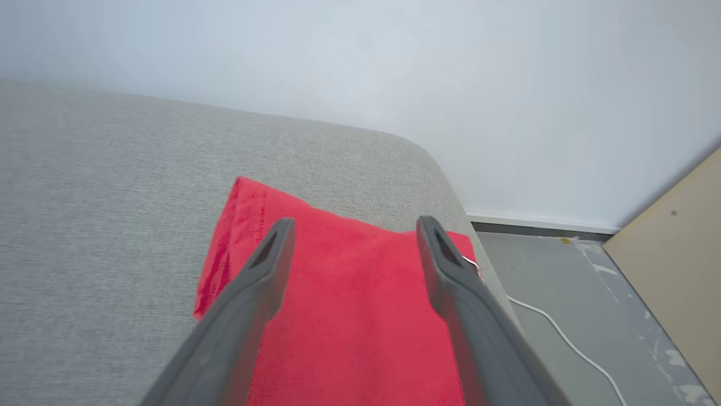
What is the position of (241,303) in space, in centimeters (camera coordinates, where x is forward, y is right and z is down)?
(7.3, -2.9, 2.4)

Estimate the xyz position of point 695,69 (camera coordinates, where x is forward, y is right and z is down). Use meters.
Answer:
(0.537, 0.627, -0.252)

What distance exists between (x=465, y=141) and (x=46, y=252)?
1.947ft

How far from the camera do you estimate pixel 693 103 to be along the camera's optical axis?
586mm

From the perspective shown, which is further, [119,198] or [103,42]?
[103,42]

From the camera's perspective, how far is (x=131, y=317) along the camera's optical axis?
0.184 metres

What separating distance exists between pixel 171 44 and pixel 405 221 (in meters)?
0.416

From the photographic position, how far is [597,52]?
504 mm

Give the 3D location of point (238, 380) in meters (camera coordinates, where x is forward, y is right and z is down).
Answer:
(0.062, -0.026, 0.037)

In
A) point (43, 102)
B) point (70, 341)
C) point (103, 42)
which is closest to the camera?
point (70, 341)

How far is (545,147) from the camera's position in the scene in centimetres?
62.3

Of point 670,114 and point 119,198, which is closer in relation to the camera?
point 119,198

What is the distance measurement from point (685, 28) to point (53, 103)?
909 mm

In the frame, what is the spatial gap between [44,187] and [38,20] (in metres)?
0.340

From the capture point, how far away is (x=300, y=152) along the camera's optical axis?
0.365 meters

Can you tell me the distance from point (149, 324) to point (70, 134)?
0.739ft

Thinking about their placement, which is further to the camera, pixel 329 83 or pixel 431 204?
pixel 329 83

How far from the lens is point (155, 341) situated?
178mm

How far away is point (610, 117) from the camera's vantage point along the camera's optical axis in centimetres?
59.1

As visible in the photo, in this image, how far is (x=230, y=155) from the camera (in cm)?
32.3

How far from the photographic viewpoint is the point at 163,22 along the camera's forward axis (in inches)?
16.66

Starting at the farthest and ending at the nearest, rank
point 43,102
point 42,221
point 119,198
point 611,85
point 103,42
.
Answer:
point 611,85
point 103,42
point 43,102
point 119,198
point 42,221

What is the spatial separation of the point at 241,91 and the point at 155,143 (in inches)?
8.71
